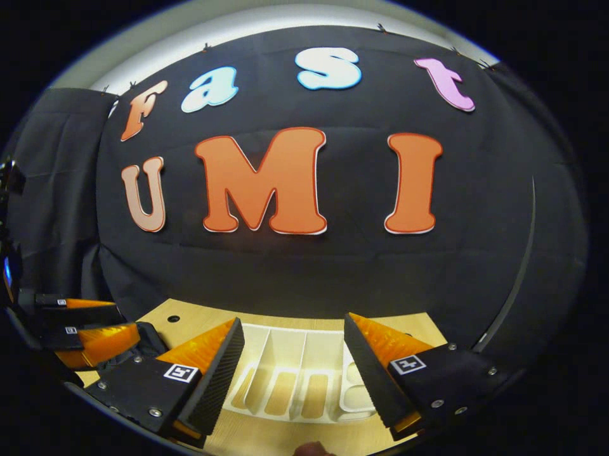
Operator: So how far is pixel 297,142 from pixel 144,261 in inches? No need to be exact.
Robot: 32 inches
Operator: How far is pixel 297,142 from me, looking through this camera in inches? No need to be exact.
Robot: 18 inches
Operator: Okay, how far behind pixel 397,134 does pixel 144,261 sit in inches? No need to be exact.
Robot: 9 inches
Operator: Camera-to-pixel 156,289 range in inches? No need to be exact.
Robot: 28 inches
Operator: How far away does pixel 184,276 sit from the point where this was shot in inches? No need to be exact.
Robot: 26 inches
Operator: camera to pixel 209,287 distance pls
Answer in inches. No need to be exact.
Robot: 26 inches
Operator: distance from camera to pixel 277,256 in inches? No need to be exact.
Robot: 23 inches
